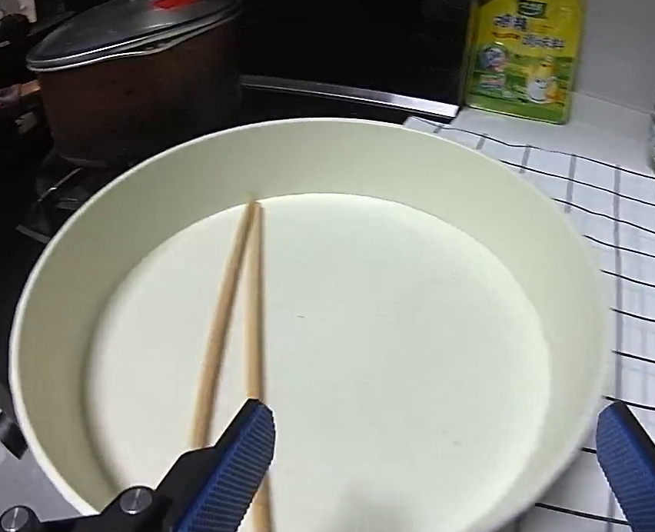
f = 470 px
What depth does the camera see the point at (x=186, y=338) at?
Approx. 10 in.
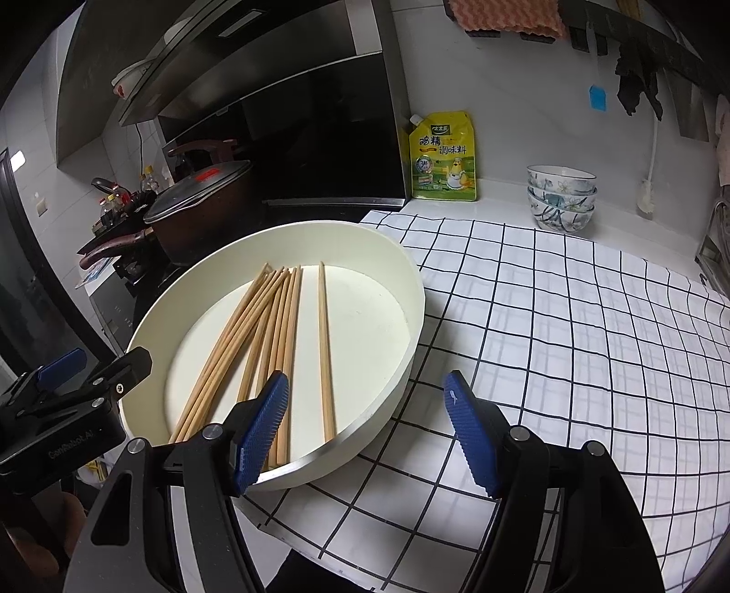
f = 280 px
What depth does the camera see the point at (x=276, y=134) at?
Approx. 20 in.
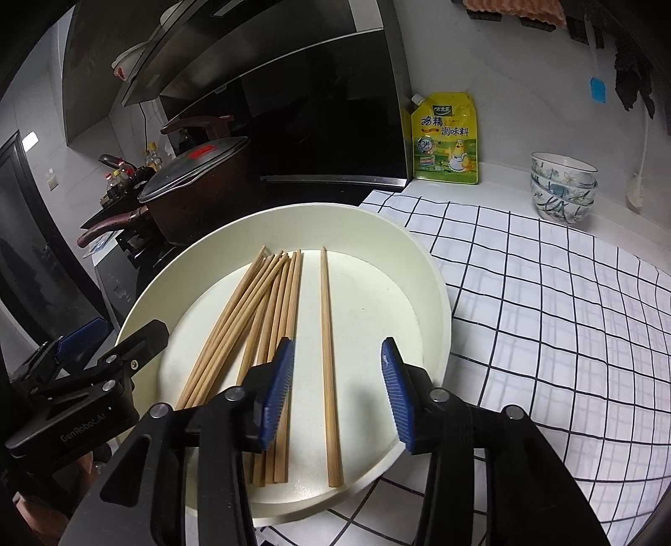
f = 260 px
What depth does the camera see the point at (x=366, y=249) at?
Approx. 10 in.
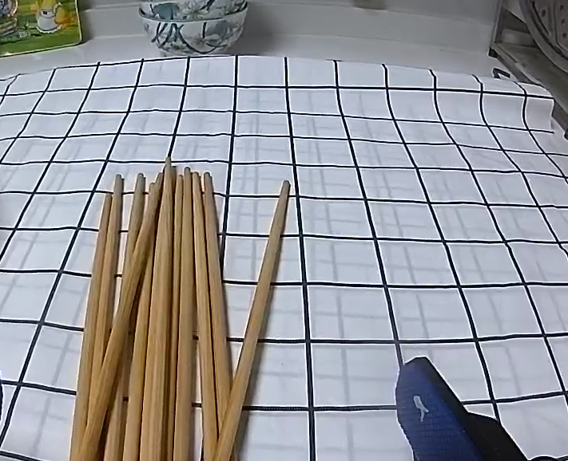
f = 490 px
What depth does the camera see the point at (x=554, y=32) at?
Approx. 18 in.
